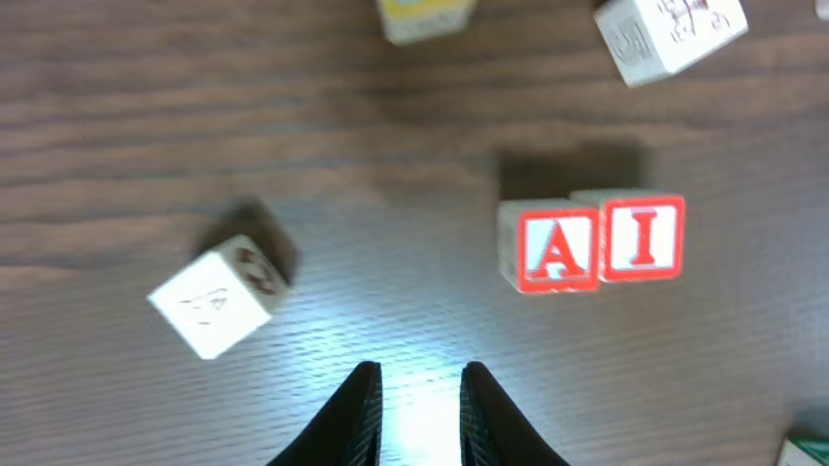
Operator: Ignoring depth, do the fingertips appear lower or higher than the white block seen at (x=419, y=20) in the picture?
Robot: lower
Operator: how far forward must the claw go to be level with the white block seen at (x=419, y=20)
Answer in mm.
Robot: 85 mm
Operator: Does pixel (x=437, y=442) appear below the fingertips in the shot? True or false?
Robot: true
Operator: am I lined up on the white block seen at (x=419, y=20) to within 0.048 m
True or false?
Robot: false
